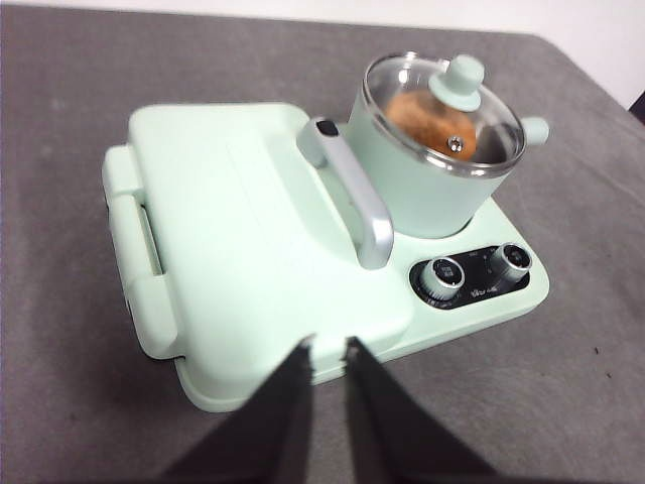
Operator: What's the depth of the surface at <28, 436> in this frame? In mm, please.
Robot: 296 mm.
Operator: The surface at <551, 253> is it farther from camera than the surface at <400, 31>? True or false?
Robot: False.
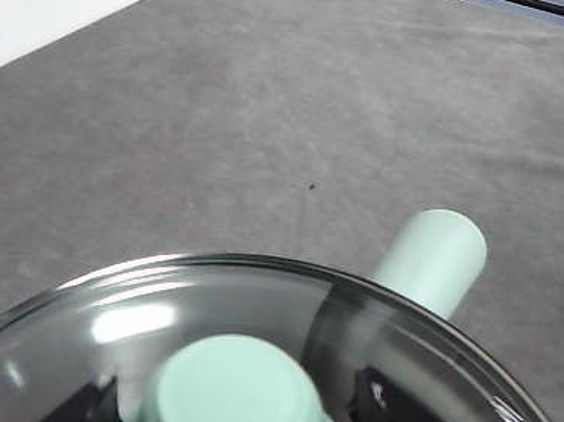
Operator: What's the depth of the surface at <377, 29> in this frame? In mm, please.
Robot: 660 mm.
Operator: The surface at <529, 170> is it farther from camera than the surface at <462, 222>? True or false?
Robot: True.
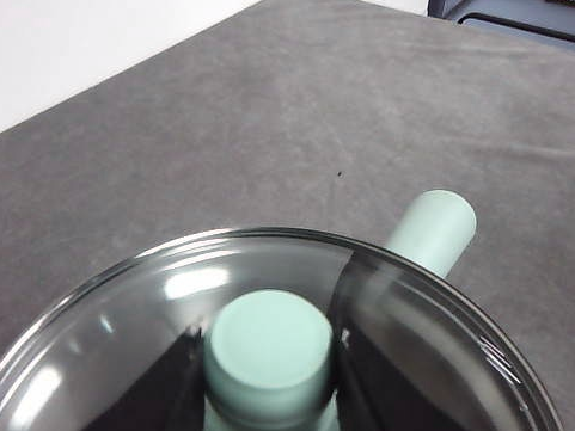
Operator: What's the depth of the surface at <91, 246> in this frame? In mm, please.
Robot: 392 mm.
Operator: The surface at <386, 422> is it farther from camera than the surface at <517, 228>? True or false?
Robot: False.
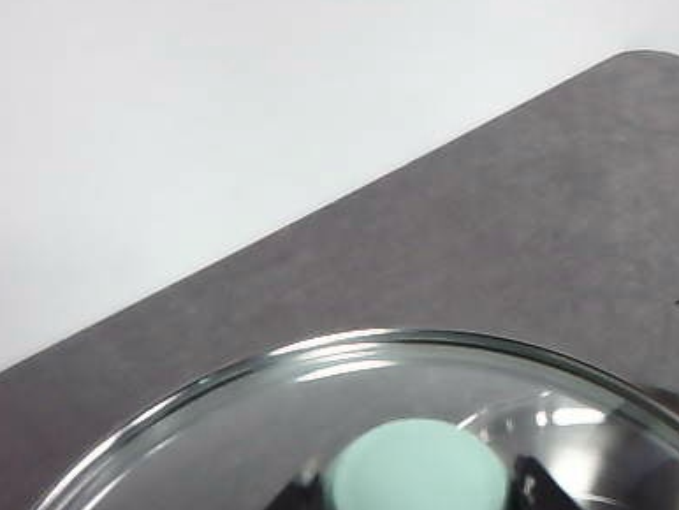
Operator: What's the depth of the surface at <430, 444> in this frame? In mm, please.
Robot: 121 mm.
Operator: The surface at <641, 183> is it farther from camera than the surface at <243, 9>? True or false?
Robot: True.
